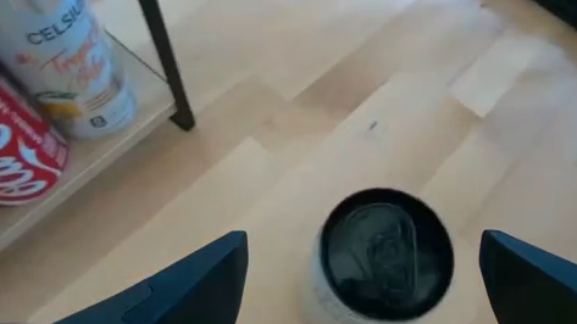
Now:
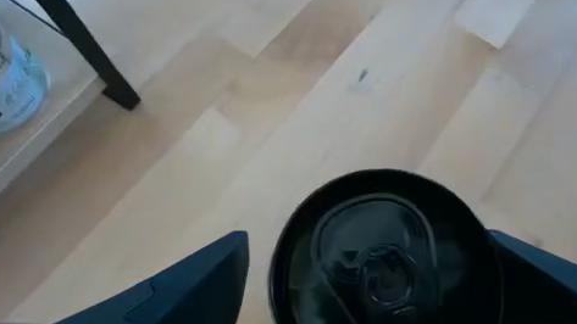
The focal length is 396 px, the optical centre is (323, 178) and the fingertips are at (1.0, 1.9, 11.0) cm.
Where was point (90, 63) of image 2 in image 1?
[172, 93]
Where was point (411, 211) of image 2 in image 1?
[407, 220]
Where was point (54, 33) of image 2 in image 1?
[147, 70]
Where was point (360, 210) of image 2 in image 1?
[375, 207]
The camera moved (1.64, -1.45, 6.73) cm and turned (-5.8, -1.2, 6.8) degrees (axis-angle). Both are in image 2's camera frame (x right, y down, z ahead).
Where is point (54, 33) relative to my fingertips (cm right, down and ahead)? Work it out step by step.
Match in image 1: (147, 70)
Lens distortion: small
Without the rotation = (147, 70) rotated by (5.8, 1.2, -6.8) degrees = (137, 49)
Parallax in x = 137 − 54 = 83 px
Pixels from centre = 137 − 323 = -186 px
Depth = (focal length × move right − pixels from centre × move ahead) / parallax = (396 × 1.64 − (-186) × 6.73) / 83 = (649.44 − (-1251.78)) / 83 = 1901.22 / 83 = 22.9 cm
Right of the camera ≈ -15.8 cm
Down from the camera ≈ -8.5 cm
Offset = (right, down, depth) − fingertips = (-15.8, -8.5, 22.9) − (1.0, 1.9, 11.0) = (-16.8, -10.4, 11.9) cm
Between the fingers? no
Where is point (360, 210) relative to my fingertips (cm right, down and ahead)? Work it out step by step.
Match in image 1: (375, 207)
Lens distortion: small
Without the rotation = (375, 207) rotated by (5.8, 1.2, -6.8) degrees = (384, 160)
Parallax in y = 160 − 210 = -50 px
Pixels from centre = 160 − 178 = -18 px
Depth = (focal length × move down − pixels from centre × move ahead) / parallax = (396 × (-1.45) − (-18) × 6.73) / (-50) = (-574.2 − (-121.14)) / (-50) = -453.06 / (-50) = 9.1 cm
Right of the camera = (x − centre x) × depth / focal length = (360 − 323) × 9.1 / 396 = 0.9 cm
Down from the camera = (y − centre y) × depth / focal length = (210 − 178) × 9.1 / 396 = 0.7 cm
Offset = (right, down, depth) − fingertips = (0.9, 0.7, 9.1) − (1.0, 1.9, 11.0) = (-0.1, -1.2, -1.9) cm
Between the fingers? maybe
